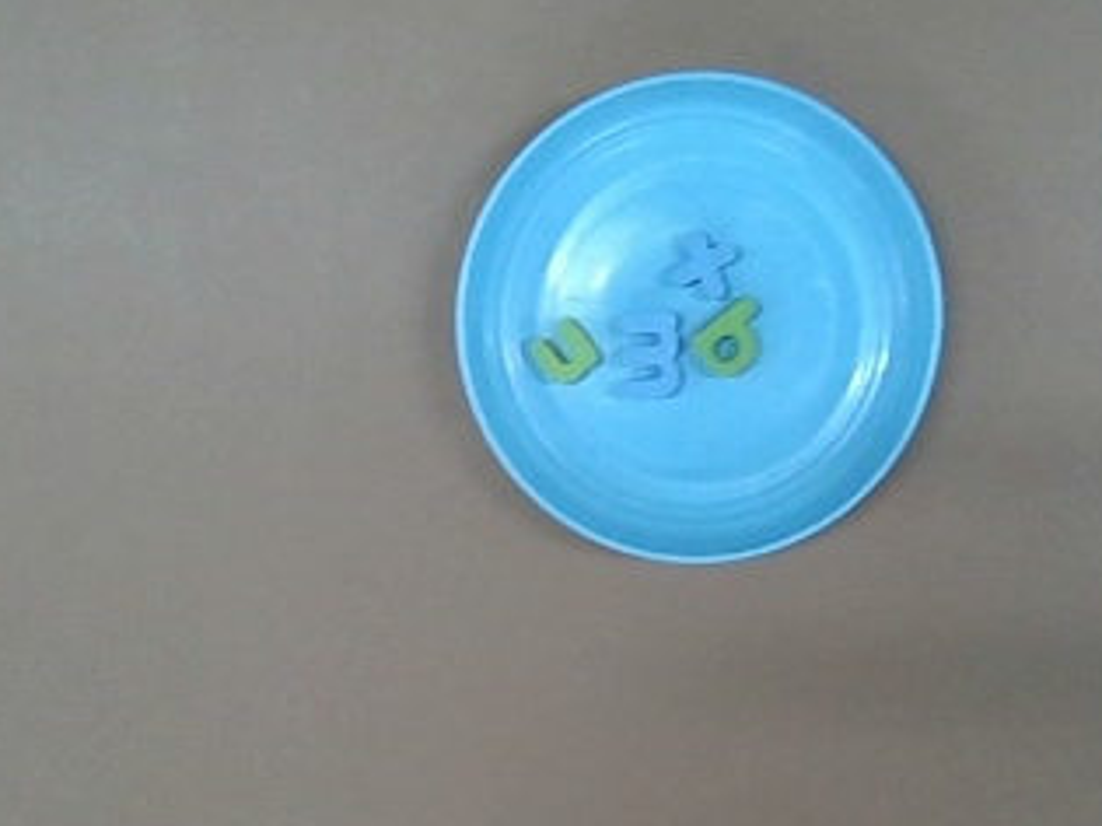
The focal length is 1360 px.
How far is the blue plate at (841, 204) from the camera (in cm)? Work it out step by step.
Real size ≈ 19.9 cm
Edges: (699, 75), (699, 561)
Size in pixels = 561 - 75 = 486 px
Depth = focal length · real size / size in pixels = 1360 · 19.9 / 486 = 55.7 cm
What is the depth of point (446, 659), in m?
0.615
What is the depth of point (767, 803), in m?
0.626
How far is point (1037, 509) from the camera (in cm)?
59.8
